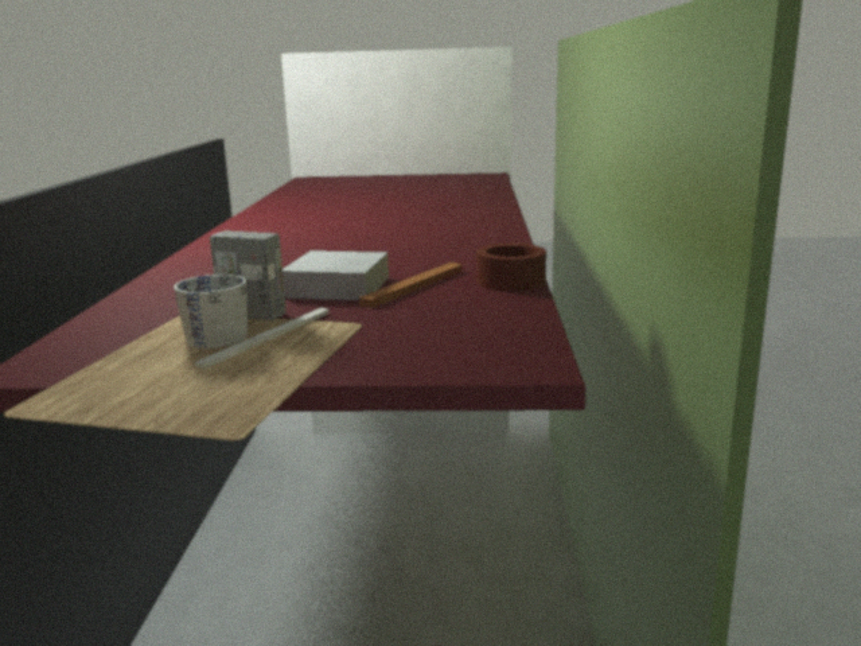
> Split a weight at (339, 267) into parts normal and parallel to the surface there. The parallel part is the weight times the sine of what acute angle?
Approx. 2 deg
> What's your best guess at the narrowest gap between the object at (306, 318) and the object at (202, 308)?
Approx. 1.4 cm
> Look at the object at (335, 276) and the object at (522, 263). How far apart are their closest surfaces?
Approx. 13.9 cm
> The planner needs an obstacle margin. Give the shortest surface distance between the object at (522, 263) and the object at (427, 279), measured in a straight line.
Approx. 4.6 cm
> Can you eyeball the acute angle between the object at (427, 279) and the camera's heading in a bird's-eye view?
Approx. 36 deg
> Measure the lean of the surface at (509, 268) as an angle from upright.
Approx. 0 deg
